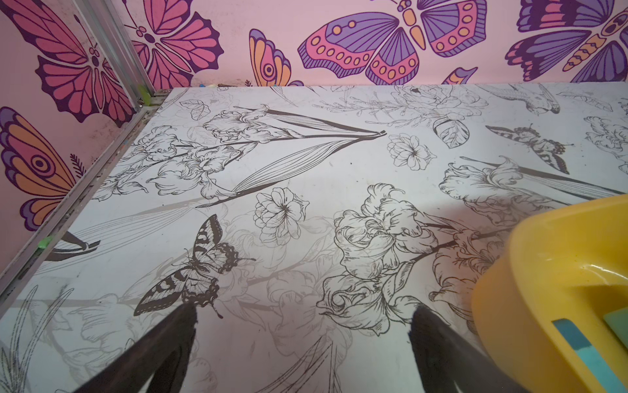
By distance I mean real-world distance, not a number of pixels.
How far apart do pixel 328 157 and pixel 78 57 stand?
0.401m

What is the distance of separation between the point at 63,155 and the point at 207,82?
9.44 inches

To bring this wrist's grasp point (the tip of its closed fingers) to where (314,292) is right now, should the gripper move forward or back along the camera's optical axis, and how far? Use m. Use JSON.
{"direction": "forward", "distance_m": 0.080}

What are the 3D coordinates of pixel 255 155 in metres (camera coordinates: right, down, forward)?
(-0.067, -0.045, 0.279)

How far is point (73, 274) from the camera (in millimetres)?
190

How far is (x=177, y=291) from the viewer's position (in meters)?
0.179

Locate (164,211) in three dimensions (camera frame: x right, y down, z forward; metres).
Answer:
(-0.150, 0.018, 0.229)

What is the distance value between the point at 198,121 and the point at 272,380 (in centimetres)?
31.7

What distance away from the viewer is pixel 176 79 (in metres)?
0.424

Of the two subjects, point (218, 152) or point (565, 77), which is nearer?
point (218, 152)

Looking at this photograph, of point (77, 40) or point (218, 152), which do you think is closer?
point (218, 152)

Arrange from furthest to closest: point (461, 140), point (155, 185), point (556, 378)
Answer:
point (461, 140) → point (155, 185) → point (556, 378)

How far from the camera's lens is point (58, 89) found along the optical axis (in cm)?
30.1

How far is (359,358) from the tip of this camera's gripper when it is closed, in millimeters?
84

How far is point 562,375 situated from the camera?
98 mm

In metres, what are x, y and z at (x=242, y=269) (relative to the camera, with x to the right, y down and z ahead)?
(-0.057, 0.061, 0.189)

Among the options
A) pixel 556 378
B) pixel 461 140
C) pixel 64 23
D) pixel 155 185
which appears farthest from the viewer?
pixel 64 23

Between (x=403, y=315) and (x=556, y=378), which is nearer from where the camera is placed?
(x=556, y=378)

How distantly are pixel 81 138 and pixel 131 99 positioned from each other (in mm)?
127

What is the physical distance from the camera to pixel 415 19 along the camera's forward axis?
33.9cm

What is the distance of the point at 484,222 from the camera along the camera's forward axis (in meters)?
0.210

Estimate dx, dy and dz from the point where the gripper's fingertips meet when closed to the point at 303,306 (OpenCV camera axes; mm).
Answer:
(-4, 31, 75)

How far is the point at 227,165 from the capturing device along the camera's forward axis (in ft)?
0.878

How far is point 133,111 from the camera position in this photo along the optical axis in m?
0.426

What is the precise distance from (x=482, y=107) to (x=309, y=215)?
318 millimetres

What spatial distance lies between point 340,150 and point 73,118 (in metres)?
0.390

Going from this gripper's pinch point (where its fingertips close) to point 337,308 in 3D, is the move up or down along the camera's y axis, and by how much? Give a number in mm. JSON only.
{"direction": "down", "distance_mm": 32}
